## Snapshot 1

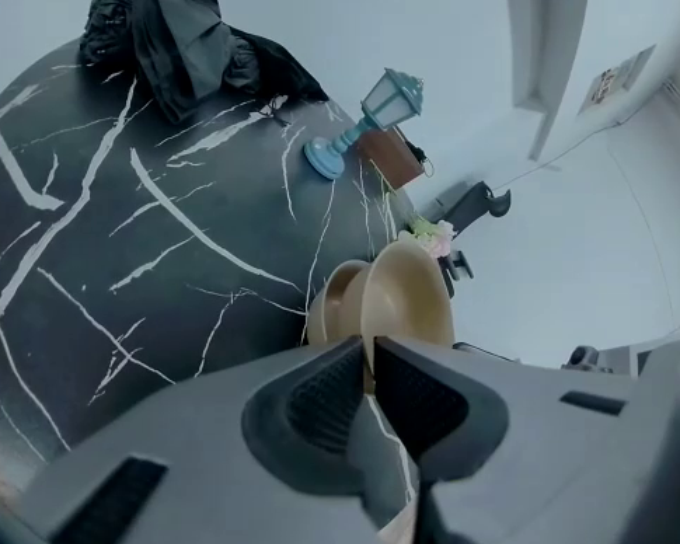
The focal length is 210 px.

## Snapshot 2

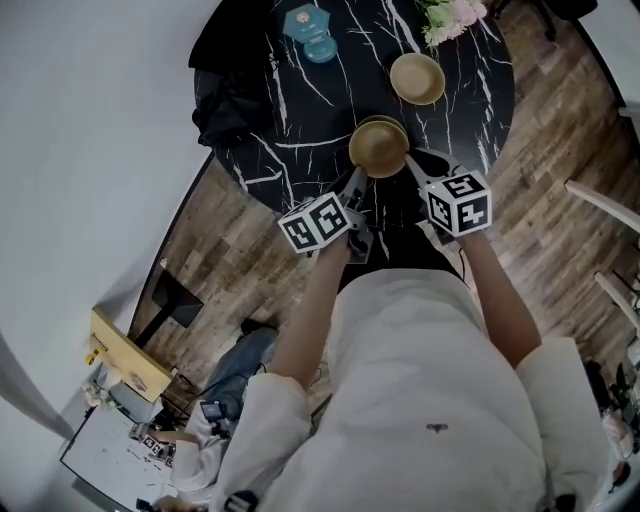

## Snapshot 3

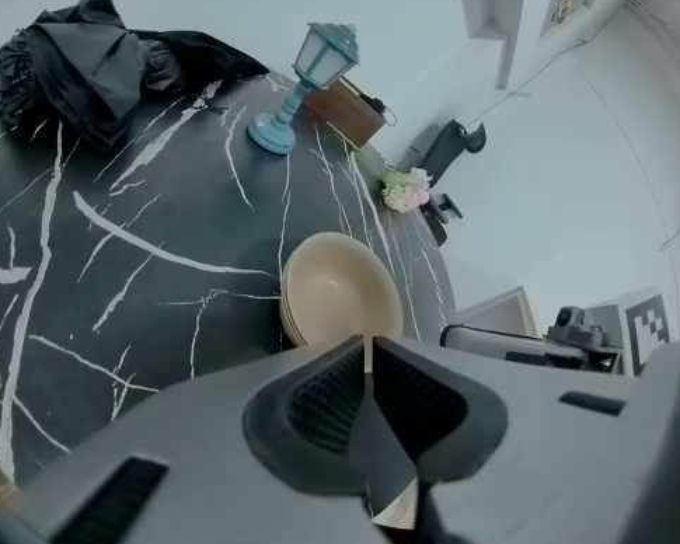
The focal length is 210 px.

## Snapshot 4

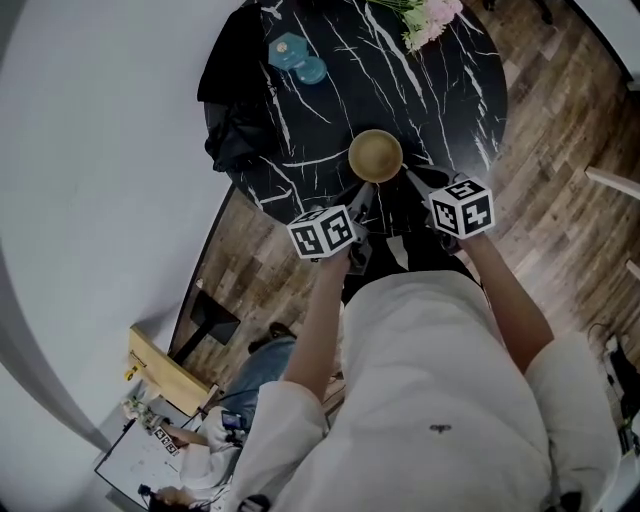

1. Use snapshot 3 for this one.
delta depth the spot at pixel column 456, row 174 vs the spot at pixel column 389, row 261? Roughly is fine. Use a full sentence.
With the spot at pixel column 389, row 261 set to zero depth, the spot at pixel column 456, row 174 sits at 106 cm.
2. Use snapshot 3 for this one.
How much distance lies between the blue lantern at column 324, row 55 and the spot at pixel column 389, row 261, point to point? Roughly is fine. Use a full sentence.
The straight-line distance between the blue lantern at column 324, row 55 and the spot at pixel column 389, row 261 is 30 cm.
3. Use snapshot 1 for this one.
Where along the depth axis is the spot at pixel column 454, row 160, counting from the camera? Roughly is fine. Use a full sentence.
The spot at pixel column 454, row 160 sits 96 cm from the camera.
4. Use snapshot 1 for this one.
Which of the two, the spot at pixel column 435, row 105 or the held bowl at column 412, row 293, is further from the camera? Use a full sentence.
Seen from the camera, of the spot at pixel column 435, row 105 and the held bowl at column 412, row 293 the further one is the spot at pixel column 435, row 105.
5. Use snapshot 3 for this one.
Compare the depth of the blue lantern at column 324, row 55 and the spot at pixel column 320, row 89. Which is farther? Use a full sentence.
Checking the blue lantern at column 324, row 55 against the spot at pixel column 320, row 89, the farther from the camera turns out to be the spot at pixel column 320, row 89.
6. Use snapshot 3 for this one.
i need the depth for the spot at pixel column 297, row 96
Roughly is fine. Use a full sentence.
The spot at pixel column 297, row 96 appears at a camera distance of 22 cm.
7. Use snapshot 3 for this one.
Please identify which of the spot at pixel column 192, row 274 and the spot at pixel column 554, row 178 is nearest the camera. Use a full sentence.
Of the spot at pixel column 192, row 274 and the spot at pixel column 554, row 178, the camera is closer to the spot at pixel column 192, row 274.
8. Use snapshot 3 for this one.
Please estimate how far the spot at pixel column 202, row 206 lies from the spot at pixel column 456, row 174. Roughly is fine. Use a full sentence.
The actual distance between the spot at pixel column 202, row 206 and the spot at pixel column 456, row 174 is close to 176 cm.
